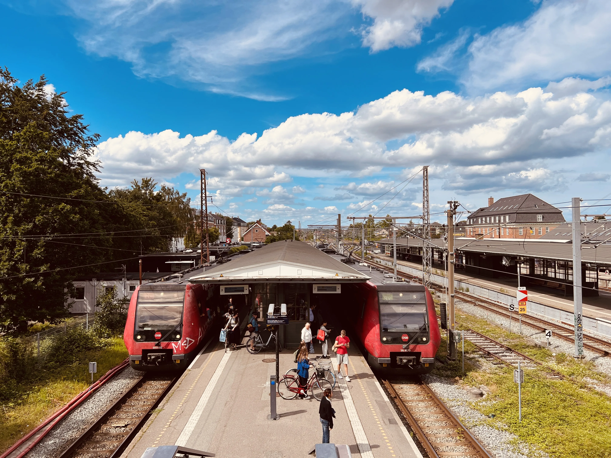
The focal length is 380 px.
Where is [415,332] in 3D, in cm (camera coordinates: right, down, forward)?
(352, 331, 1207)

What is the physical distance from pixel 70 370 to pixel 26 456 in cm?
644

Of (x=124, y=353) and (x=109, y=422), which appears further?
(x=124, y=353)

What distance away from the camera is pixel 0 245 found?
19.1 meters

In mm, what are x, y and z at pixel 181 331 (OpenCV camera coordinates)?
(-4122, 3410, 12609)

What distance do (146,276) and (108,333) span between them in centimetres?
1241

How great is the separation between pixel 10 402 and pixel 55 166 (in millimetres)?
13788

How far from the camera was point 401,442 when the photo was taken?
326 inches

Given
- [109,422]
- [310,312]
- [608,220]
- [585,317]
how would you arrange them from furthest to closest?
1. [608,220]
2. [585,317]
3. [310,312]
4. [109,422]

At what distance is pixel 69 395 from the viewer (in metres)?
12.5

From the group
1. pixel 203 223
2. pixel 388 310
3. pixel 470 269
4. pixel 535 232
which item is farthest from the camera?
pixel 535 232

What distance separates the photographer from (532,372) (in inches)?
543

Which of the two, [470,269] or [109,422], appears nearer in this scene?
[109,422]

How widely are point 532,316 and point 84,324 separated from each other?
85.9 feet

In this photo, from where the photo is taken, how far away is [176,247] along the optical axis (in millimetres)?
57375

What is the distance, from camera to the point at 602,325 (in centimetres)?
1831

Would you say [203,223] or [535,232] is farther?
[535,232]

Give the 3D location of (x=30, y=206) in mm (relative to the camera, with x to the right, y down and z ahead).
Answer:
(-14393, -1152, 19781)

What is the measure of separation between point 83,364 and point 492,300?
26.9 meters

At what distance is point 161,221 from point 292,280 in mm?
40034

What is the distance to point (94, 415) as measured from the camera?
10812 mm

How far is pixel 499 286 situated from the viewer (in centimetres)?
3447

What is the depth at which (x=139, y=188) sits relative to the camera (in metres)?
51.7
